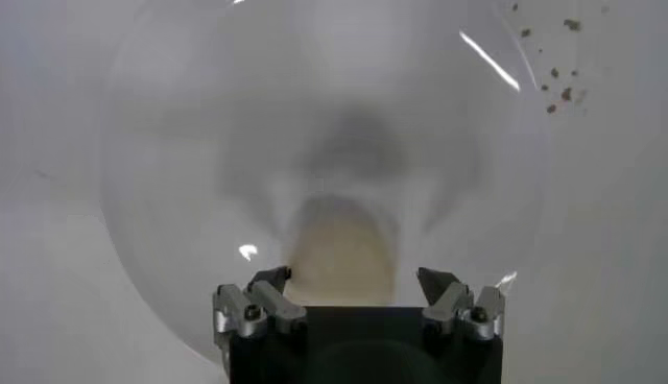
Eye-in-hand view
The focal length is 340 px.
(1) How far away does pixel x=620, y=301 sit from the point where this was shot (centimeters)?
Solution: It's roughly 29.4 centimetres from the lens.
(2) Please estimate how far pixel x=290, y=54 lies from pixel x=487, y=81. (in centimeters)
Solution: It's about 15.0 centimetres.
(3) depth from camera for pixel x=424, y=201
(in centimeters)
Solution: Pixel x=424, y=201 sits about 27.0 centimetres away.
